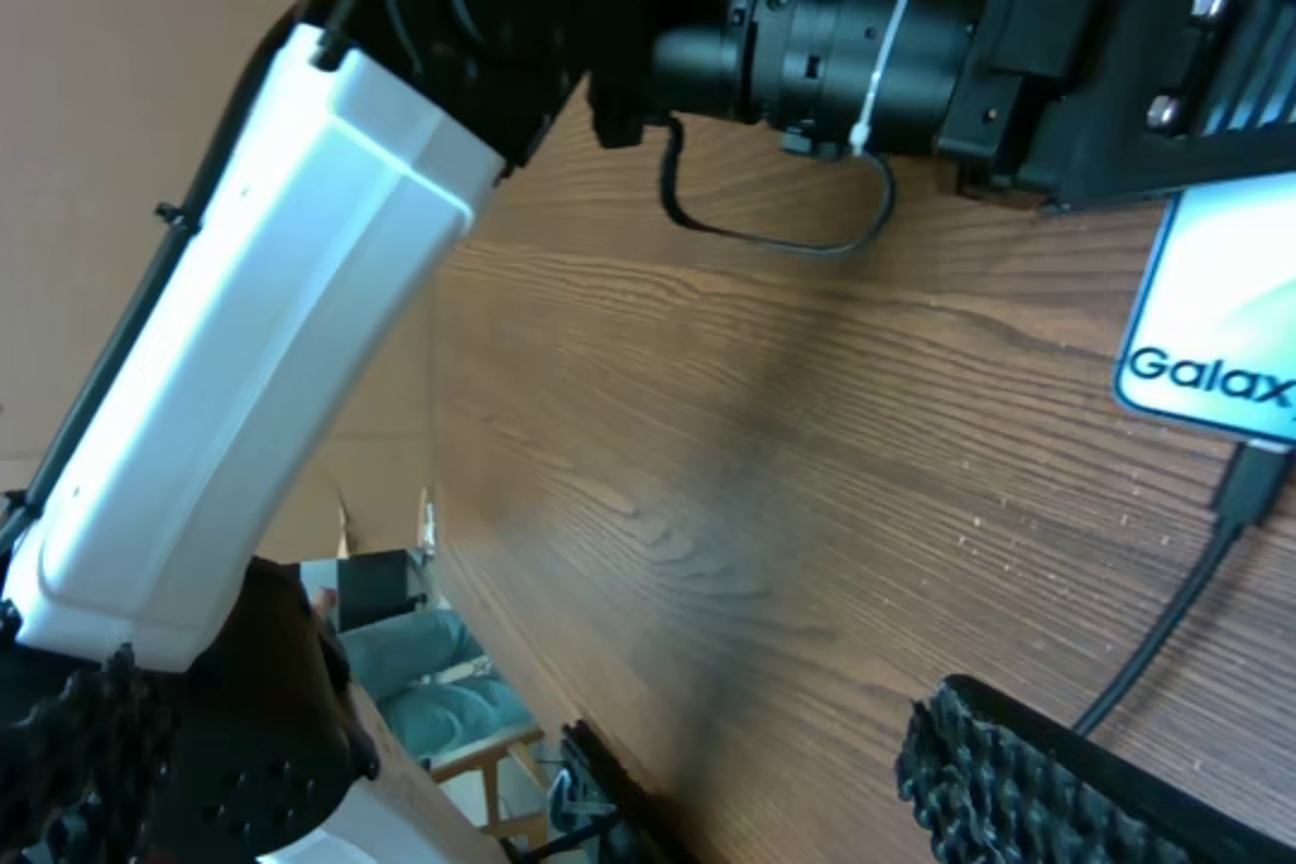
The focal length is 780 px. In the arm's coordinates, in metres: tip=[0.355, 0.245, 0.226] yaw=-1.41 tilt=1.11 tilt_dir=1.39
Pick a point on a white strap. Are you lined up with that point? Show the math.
White strap: at (872, 75)
Spot straight below the gripper: right of the image
Gap right in the image: about -0.068 m
Gap up in the image: about 0.112 m
Image right, in the arm's axes = (cos(yaw), sin(yaw)) = (cos(-1.41), sin(-1.41)) = (0.160, -0.987)
Image up, in the arm's axes = (-sin(yaw), cos(yaw)) = (0.987, 0.160)
Move = gap right * image right + gap up * image up = -0.068 * (0.160, -0.987) + 0.112 * (0.987, 0.160) = (0.100, 0.085) m
New position = tip + move = (0.355, 0.245) + (0.100, 0.085) = (0.455, 0.330) m
Distance to move = sqrt(0.100^2 + 0.085^2) = 0.131 m
Lined up (within 0.02 m)? 0.131 >= 0.02, so no
